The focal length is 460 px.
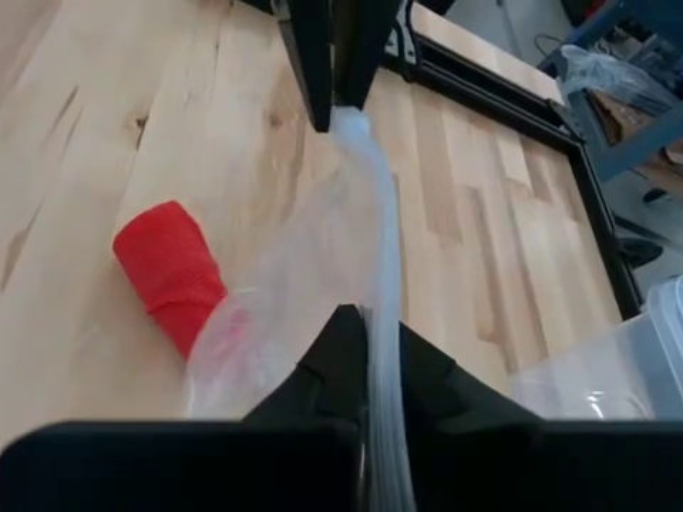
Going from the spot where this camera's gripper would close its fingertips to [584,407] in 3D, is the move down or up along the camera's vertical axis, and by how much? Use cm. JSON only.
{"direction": "down", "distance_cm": 9.3}

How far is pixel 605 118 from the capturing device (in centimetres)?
156.6

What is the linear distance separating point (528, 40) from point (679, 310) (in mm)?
2909

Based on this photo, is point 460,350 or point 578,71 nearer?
point 460,350

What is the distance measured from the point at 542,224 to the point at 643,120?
1.426 meters

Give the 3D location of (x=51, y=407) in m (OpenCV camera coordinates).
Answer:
(-0.152, 0.080, 0.234)

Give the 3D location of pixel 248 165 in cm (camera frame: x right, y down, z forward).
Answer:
(-7.7, -7.4, 37.5)

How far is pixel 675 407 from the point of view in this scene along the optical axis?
0.273 m

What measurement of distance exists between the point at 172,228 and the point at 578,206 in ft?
1.750

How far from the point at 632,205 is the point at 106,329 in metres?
2.695

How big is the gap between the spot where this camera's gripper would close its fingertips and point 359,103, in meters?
0.077

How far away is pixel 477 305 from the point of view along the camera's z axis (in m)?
0.431

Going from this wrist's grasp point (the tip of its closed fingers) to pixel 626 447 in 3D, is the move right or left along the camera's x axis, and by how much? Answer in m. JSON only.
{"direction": "right", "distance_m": 0.017}

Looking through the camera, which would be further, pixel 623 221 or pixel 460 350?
pixel 623 221

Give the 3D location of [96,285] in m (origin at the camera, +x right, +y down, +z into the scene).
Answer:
(-0.150, 0.018, 0.273)

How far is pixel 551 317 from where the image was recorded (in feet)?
1.562

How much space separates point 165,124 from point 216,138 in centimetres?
4.1

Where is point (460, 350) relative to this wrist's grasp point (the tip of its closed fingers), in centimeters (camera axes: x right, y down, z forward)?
(9.4, 6.2, 28.5)

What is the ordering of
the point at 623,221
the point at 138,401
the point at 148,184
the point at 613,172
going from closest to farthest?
the point at 138,401 → the point at 148,184 → the point at 613,172 → the point at 623,221

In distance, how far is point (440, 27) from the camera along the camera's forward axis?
65.0 cm

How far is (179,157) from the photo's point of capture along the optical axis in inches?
13.61

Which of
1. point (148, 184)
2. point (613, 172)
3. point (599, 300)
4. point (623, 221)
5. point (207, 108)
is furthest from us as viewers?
point (623, 221)

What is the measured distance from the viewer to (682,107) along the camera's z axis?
52.01 inches

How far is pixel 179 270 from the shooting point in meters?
0.261

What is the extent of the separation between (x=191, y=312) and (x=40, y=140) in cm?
16.5

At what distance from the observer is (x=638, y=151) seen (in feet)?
4.717

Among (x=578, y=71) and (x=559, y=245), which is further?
(x=578, y=71)
